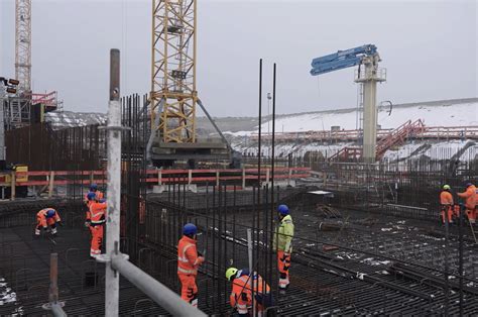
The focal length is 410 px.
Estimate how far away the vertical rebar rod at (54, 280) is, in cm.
284.2
